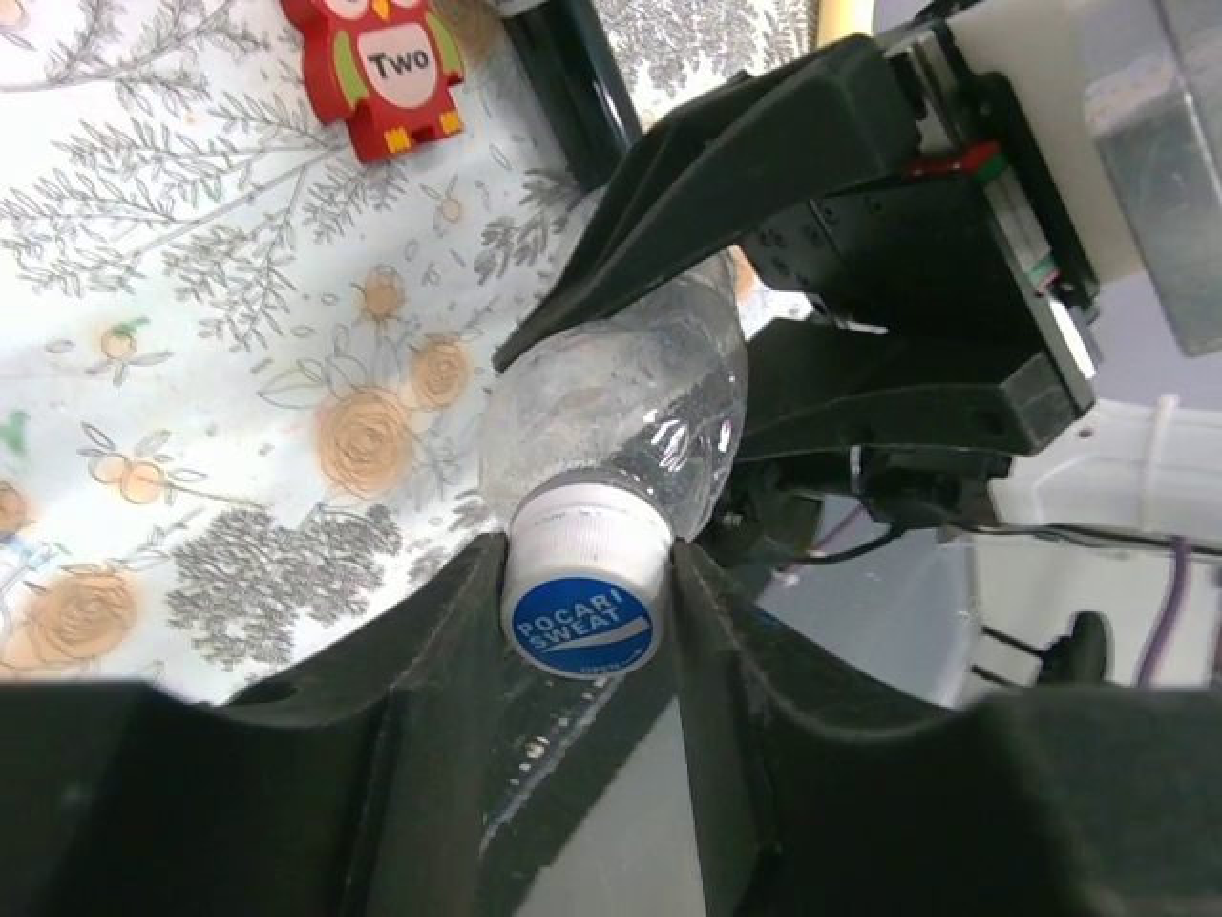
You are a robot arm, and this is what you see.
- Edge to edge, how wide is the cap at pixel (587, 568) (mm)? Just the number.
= 28
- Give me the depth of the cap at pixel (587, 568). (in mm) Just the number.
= 122
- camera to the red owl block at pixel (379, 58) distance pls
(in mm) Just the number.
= 248
